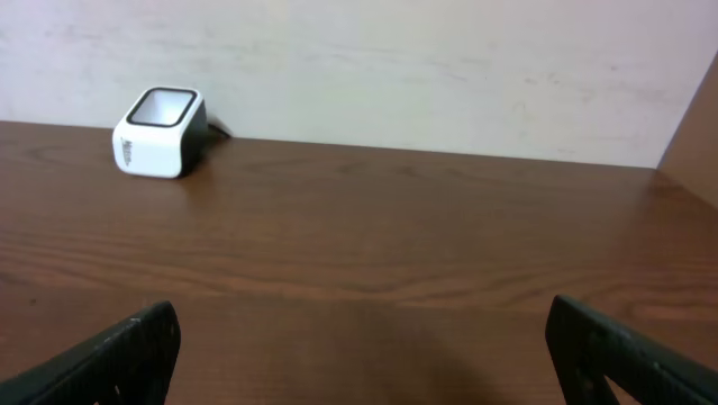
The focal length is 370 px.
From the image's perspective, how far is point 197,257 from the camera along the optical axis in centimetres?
34.3

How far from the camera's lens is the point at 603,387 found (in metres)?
0.083

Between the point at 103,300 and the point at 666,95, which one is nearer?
the point at 103,300

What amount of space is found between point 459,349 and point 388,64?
1.335 feet

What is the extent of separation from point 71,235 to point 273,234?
19.7cm

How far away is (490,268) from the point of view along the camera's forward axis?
1.192ft

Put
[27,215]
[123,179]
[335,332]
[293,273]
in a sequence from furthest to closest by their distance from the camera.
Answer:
[123,179] → [27,215] → [293,273] → [335,332]

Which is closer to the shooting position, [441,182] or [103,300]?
[103,300]

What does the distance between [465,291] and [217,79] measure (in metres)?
0.460

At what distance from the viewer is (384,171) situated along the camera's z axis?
1.737 feet

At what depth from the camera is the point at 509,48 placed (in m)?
0.524

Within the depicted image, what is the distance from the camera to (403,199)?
1.533 feet

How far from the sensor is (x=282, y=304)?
30.2 cm

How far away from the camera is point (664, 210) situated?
0.497m

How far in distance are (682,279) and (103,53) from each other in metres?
0.779

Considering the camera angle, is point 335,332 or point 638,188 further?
point 638,188

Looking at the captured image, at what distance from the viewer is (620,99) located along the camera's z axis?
562 millimetres

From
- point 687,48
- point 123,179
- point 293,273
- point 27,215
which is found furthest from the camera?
point 687,48

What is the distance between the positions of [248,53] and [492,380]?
0.504m

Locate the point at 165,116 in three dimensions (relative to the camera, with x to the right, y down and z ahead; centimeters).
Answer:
(-24.7, -11.0, 46.0)

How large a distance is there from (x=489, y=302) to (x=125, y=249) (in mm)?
342

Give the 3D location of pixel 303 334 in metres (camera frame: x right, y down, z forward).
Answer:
(-0.042, 0.101, 0.278)

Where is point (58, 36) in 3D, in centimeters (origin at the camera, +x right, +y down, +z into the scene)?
(-43.0, -23.8, 51.4)
